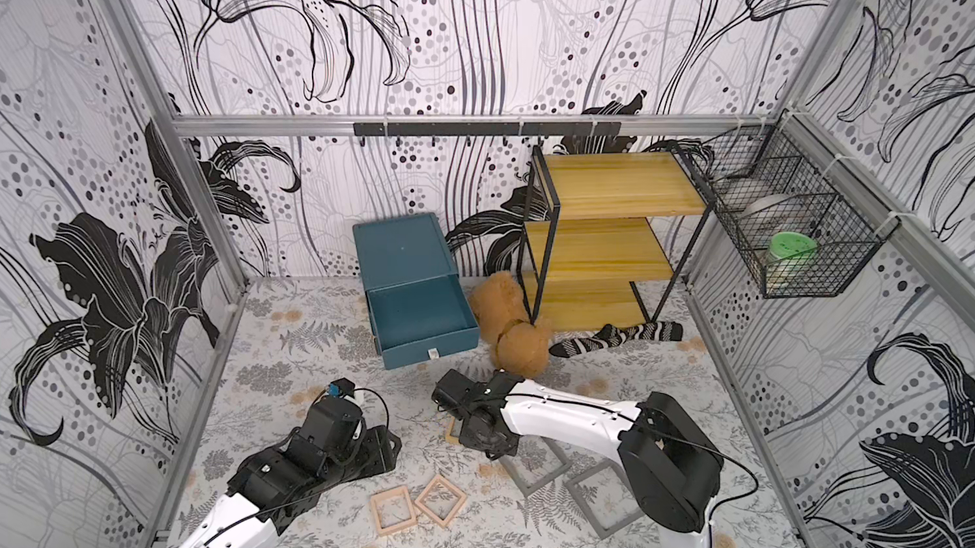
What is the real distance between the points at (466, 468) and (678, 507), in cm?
47.6
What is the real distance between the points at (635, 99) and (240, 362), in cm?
99.6
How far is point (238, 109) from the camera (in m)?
0.928
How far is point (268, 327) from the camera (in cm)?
114.3
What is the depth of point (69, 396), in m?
0.715
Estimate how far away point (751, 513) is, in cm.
85.4
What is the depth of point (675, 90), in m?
0.909
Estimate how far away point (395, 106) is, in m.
0.932
